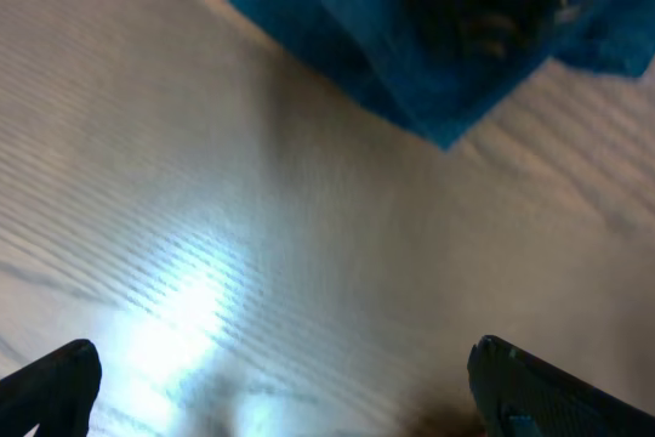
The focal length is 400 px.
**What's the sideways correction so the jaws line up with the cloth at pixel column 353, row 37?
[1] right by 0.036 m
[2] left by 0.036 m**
[1]

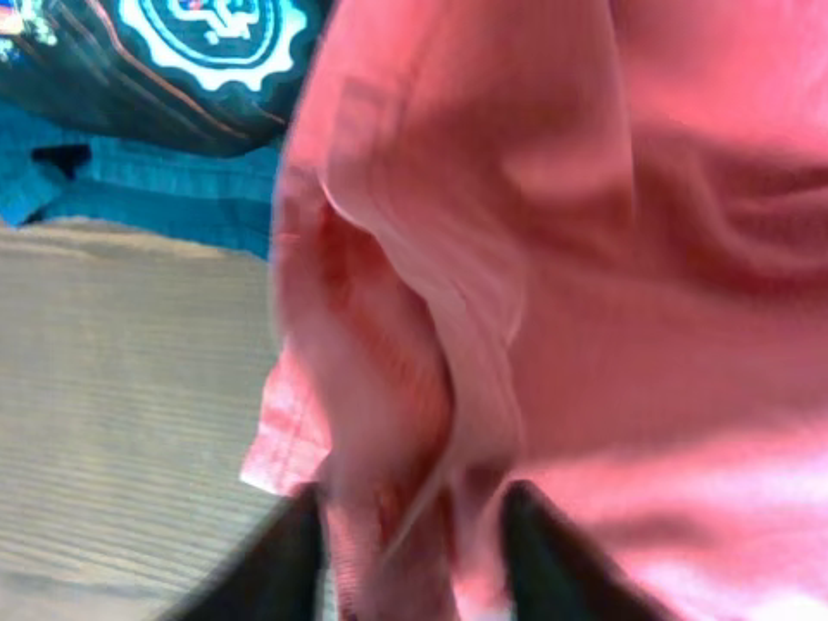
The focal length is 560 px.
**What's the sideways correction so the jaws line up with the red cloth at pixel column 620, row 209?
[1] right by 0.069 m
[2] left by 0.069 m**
[1]

